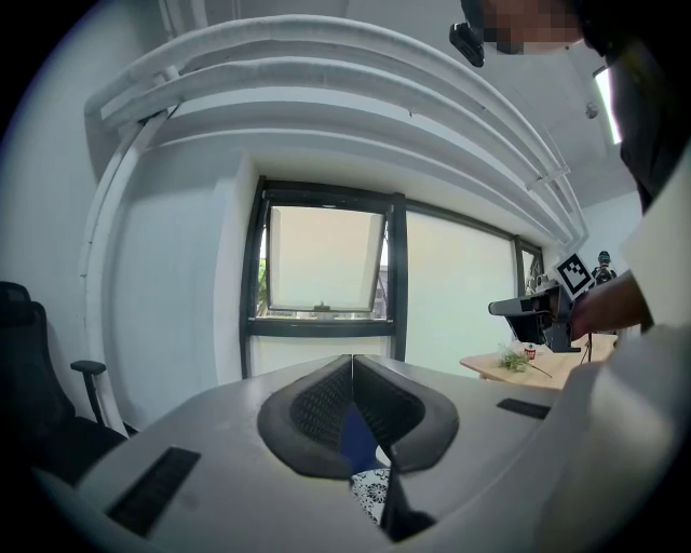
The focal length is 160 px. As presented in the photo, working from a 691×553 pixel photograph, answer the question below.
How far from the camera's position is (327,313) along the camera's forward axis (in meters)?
1.122

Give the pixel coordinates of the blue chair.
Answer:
(353, 432)

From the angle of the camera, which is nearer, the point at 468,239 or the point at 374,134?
the point at 374,134

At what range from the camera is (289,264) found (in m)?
1.050

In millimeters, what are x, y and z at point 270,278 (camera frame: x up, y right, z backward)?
(-13, -510, -1028)

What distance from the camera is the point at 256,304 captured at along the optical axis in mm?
843

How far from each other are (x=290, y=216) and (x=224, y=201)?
515 millimetres

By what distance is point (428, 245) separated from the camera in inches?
42.48

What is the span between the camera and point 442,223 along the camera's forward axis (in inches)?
44.14

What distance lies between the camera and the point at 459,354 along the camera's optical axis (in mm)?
1074

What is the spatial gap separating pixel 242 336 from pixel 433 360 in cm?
123.2

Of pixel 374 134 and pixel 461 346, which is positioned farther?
pixel 461 346

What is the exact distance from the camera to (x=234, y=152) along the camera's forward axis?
0.559 m

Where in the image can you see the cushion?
(371, 491)

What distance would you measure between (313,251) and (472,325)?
1399 millimetres

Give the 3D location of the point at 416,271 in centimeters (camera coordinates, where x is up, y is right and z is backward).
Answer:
(3.0, 46.3, -104.2)

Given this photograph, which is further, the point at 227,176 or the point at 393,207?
the point at 393,207

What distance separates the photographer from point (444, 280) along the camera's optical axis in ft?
3.580

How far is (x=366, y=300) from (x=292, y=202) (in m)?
0.826
